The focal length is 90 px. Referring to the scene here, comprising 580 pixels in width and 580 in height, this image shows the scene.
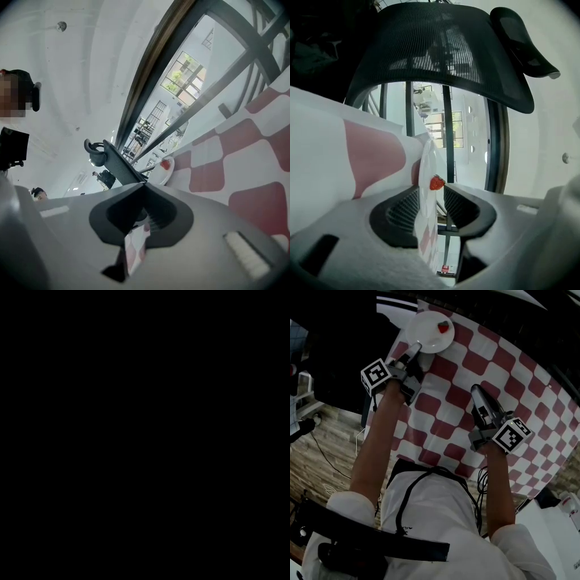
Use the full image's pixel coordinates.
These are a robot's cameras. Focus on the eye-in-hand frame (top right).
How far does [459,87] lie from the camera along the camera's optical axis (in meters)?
0.150

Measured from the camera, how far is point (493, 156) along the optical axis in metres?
0.314

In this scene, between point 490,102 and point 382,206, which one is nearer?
point 382,206

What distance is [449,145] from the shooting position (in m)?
0.366

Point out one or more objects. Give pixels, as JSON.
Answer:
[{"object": "strawberry", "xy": [437, 183]}]

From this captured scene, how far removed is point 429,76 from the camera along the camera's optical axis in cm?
13.7

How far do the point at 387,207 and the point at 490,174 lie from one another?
39.4cm

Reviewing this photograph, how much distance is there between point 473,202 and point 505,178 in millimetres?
375

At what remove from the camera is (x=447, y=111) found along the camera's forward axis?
0.355m

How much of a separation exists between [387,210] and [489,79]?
0.262m

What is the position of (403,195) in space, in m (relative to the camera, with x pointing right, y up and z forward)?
(-0.032, -0.053, 0.078)

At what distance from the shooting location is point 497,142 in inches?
11.85

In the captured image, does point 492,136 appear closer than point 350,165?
No

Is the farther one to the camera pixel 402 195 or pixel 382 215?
pixel 402 195

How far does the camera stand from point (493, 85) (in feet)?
0.474

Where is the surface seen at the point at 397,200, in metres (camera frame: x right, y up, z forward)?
(-0.035, -0.053, 0.068)

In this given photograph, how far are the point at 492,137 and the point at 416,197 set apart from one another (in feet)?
1.147

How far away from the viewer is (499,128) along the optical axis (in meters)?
0.292
